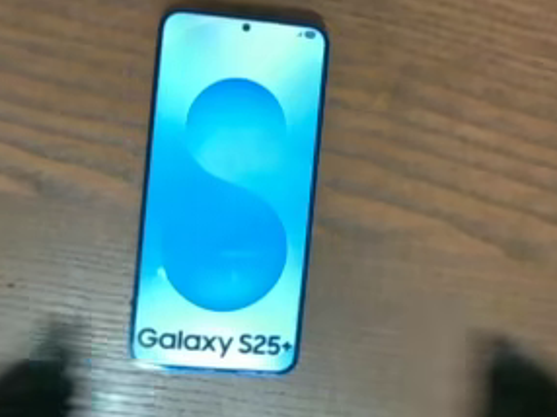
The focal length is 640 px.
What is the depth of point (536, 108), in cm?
30.7
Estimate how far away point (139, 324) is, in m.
0.275
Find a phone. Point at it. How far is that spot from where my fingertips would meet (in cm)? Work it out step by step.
Where the fingertips would meet: at (276, 372), depth ≈ 9.5 cm
Phone: at (242, 53), depth ≈ 27.7 cm
Ahead = object depth - fingertip depth = 27.7 - 9.5 = 18.2 cm
Right of the fingertips ≈ -1.7 cm
Down from the fingertips ≈ -7.5 cm
Distance = √(ahead² + right² + down²) = √(18.2² + (-1.7)² + (-7.5)²) = 19.8 cm
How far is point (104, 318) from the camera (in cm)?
28.1
